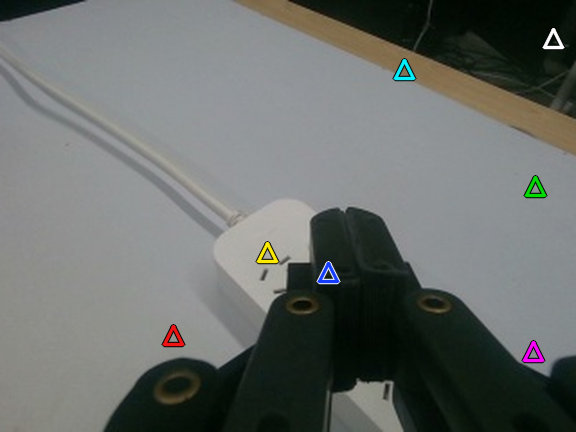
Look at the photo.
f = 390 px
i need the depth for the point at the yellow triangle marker 8.6 inches
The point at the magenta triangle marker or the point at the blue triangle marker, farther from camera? the point at the magenta triangle marker
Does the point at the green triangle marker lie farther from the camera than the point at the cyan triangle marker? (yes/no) no
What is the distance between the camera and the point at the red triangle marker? 8.6 inches
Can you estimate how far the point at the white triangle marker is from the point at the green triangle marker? 74.2 inches
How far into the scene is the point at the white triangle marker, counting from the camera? 67.1 inches
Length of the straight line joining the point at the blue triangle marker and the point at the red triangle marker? 6.6 inches
